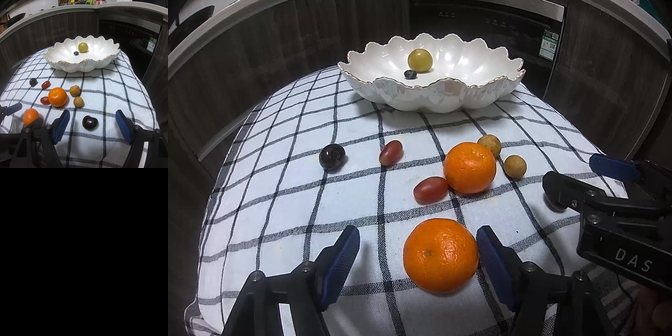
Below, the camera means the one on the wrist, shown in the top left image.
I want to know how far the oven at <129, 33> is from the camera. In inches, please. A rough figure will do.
15 inches

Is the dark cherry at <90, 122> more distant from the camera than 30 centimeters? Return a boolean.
false

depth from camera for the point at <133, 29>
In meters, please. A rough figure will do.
0.34 meters

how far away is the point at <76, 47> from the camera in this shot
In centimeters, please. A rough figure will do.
38 centimeters

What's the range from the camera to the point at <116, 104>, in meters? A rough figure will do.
0.16 meters

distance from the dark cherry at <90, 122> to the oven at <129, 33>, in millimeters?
561 millimeters

